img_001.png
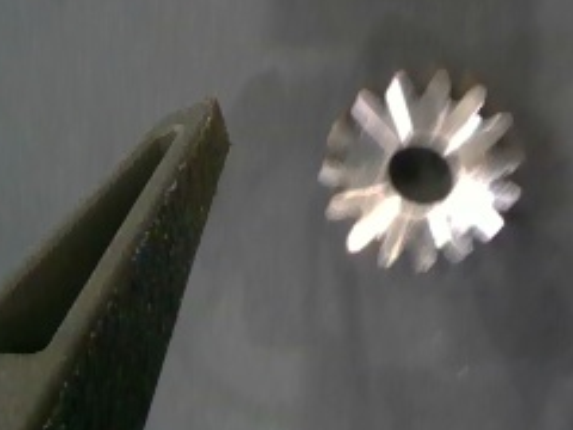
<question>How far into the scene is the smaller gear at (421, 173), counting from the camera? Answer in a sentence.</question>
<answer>Its depth is about 169 millimeters.</answer>
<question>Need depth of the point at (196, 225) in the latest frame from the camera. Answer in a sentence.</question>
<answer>The point at (196, 225) in the latest frame sits about 124 millimeters away.</answer>
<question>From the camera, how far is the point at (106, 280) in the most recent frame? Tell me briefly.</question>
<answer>Maybe 94 millimeters.</answer>
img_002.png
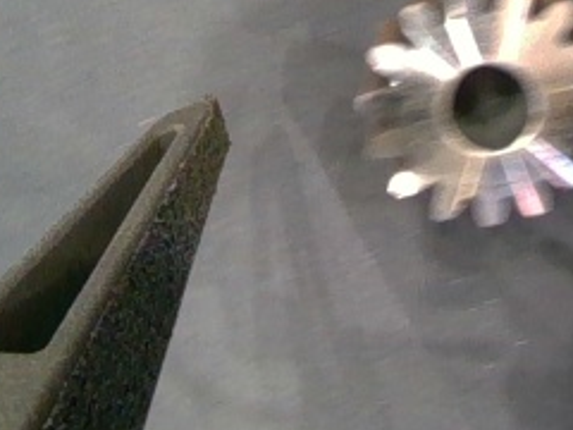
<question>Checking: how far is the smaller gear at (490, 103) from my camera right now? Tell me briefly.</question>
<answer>Roughly 129 millimeters.</answer>
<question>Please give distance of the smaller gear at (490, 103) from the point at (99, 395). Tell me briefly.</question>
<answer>Around 77 millimeters.</answer>
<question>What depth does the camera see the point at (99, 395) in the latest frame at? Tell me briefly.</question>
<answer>90 millimeters or so.</answer>
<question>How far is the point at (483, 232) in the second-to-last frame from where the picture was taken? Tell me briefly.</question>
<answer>Maybe 165 millimeters.</answer>
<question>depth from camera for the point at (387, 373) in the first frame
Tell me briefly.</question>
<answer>Roughly 209 millimeters from the viewpoint.</answer>
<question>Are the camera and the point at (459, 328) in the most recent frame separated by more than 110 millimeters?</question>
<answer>yes</answer>
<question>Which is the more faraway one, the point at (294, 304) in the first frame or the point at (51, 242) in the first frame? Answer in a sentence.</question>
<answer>The point at (294, 304) in the first frame sits farther back.</answer>
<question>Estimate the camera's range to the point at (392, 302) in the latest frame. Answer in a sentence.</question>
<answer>The point at (392, 302) in the latest frame sits about 169 millimeters away.</answer>
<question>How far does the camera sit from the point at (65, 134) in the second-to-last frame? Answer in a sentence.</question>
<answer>It's roughly 198 millimeters from the lens.</answer>
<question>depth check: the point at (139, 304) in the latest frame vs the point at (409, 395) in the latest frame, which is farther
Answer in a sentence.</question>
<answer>The point at (409, 395) in the latest frame is deeper.</answer>
